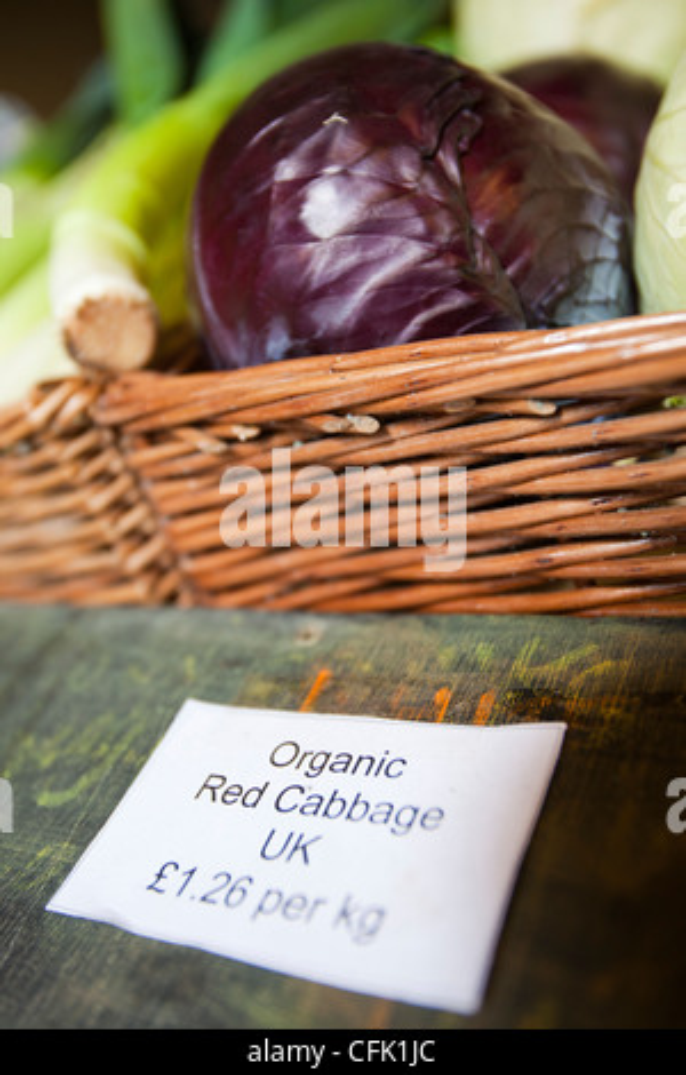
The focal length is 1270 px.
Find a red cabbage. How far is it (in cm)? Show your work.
Location: (396, 213)
Opposite edges: (195, 218), (620, 204)
Apparent size = √((620 − 195)² + (218 − 204)²) = 425 px
True size ≈ 13.9 cm
Depth = focal length × true size / apparent size = 1270 × 13.9 / 425 = 41.5 cm
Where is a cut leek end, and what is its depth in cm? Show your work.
Location: (113, 332)
Opposite edges: (62, 335), (158, 330)
Apparent size = √((158 − 62)² + (335 − 330)²) = 96 px
True size ≈ 3.4 cm
Depth = focal length × true size / apparent size = 1270 × 3.4 / 96 = 45.0 cm
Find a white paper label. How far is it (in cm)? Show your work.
Location: (323, 847)
Opposite edges: (76, 865), (529, 838)
Apparent size = √((529 − 76)² + (865 − 838)²) = 454 px
True size ≈ 12.7 cm
Depth = focal length × true size / apparent size = 1270 × 12.7 / 454 = 35.5 cm
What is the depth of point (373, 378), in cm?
38.4
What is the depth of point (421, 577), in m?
0.429
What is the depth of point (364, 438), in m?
0.403
